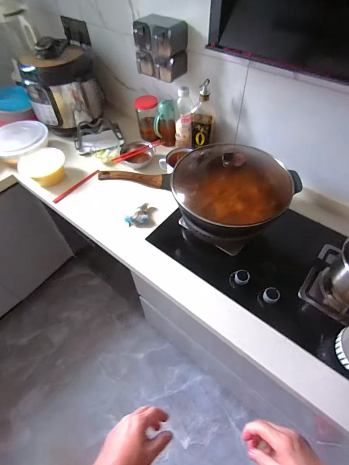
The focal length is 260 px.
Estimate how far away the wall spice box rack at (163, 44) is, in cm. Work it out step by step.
Edges: (160, 15), (160, 80)
Actual size ≈ 22.5 cm
Size in the image = 80 − 15 = 65 px
Depth = focal length × actual size / size in the image = 260 × 22.5 / 65 = 90.0 cm
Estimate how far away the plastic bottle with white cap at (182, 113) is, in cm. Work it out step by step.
Edges: (184, 86), (183, 147)
Actual size ≈ 24.0 cm
Size in the image = √((184 − 183)² + (147 − 86)²) = 61 px
Depth = focal length × actual size / size in the image = 260 × 24.0 / 61 = 102.3 cm
